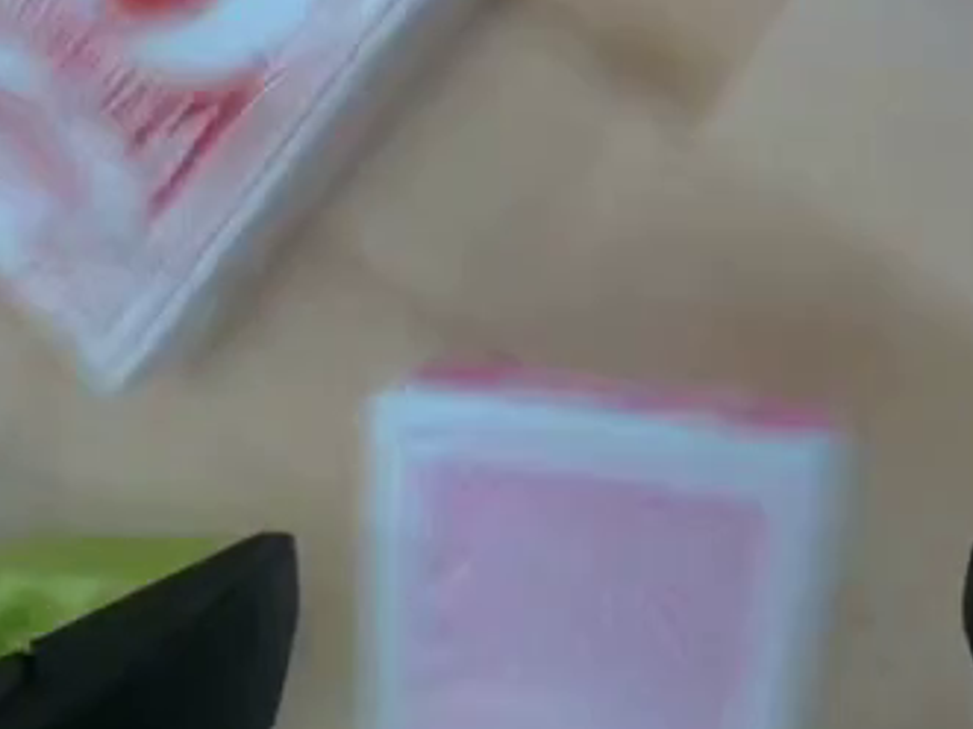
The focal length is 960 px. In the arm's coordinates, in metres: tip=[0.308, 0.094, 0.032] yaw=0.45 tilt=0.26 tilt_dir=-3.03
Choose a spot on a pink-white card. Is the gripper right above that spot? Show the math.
Pink-white card: pixel (592, 648)
Going straight down, the gripper lands at: (670, 493)
Gap right in the image ≈ -0.011 m
Gap up in the image ≈ -0.026 m
Image right, in the arm's axes = (cos(yaw), sin(yaw)) = (cos(0.45), sin(0.45)) = (0.900, 0.435)
Image up, in the arm's axes = (-sin(yaw), cos(yaw)) = (-0.435, 0.900)
Move = gap right · image right + gap up · image up = -0.011 · (0.900, 0.435) + (-0.026) · (-0.435, 0.900) = (0.001, -0.028) m
New position = tip + move = (0.308, 0.094) + (0.001, -0.028) = (0.309, 0.066) m
Distance to move = √(0.001² + (-0.028)²) = 0.028 m
Lined up (within 0.02 m)? 0.028 ≥ 0.02, so no
